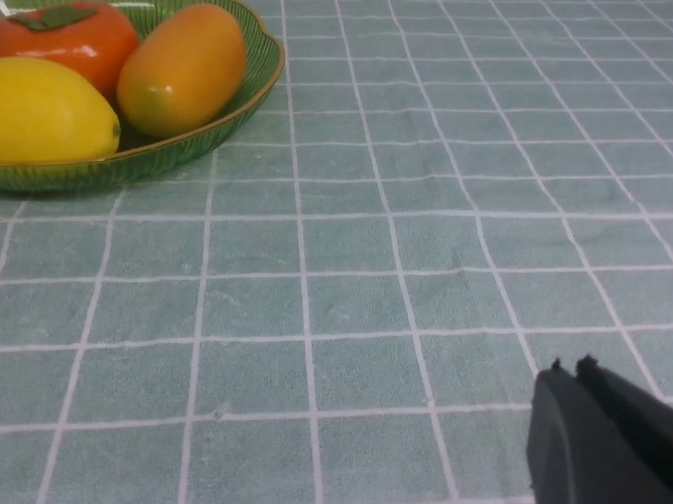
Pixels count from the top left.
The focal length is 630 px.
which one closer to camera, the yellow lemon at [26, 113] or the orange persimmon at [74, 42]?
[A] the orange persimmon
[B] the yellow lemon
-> [B]
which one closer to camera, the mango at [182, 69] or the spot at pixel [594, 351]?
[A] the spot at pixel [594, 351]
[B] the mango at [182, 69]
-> [A]
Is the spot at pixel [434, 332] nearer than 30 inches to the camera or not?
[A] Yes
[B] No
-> [A]
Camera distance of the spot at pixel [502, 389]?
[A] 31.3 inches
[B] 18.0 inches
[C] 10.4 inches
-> [C]
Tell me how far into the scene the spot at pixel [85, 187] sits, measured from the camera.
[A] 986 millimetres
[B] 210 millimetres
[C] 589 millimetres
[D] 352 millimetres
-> [D]
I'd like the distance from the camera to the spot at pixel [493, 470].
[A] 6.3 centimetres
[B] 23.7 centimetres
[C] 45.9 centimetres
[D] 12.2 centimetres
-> [B]
